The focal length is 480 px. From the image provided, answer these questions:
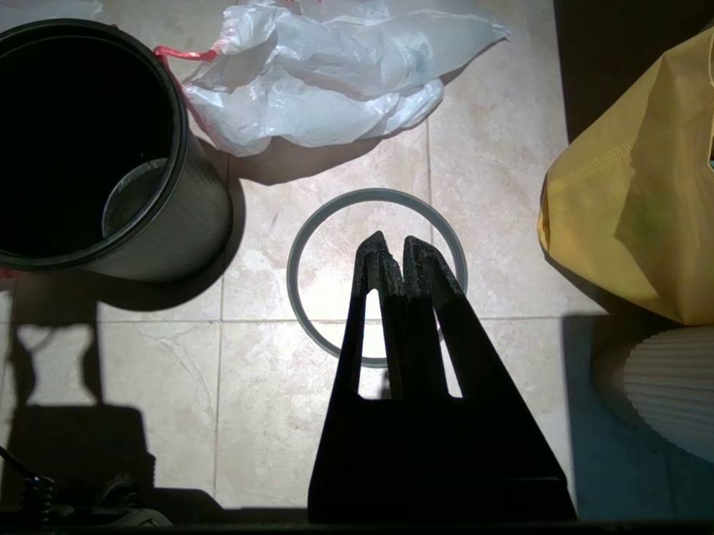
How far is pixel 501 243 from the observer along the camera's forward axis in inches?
25.15

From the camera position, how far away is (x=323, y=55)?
0.55 meters

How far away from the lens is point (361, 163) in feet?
2.17

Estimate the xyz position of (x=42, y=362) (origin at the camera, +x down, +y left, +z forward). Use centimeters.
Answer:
(12.9, 43.0, 65.5)

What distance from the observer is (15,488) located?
2.054 ft

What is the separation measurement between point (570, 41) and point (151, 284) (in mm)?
697

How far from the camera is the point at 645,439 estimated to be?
595 millimetres

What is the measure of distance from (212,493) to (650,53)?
872 mm

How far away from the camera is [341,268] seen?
0.63 metres

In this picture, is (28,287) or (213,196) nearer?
(213,196)

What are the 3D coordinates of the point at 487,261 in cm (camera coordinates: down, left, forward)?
(-0.9, -17.4, 63.4)

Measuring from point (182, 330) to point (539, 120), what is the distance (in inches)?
22.68

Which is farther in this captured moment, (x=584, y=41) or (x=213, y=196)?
(x=584, y=41)

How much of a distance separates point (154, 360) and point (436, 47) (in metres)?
0.56

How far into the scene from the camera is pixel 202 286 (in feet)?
2.16

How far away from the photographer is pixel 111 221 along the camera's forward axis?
0.65 metres

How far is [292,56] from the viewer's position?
540 millimetres

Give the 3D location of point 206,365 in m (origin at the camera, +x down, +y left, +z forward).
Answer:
(0.130, 0.200, 0.639)

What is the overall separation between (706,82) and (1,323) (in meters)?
0.85

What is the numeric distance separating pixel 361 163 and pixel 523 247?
24.9 centimetres
